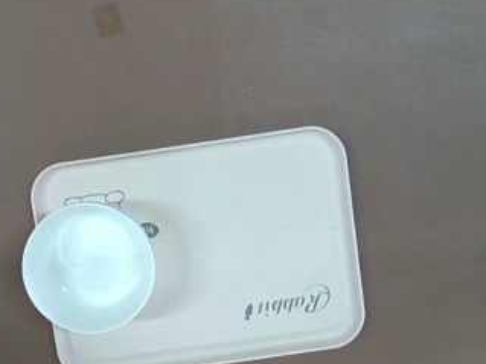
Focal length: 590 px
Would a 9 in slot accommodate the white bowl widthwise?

yes

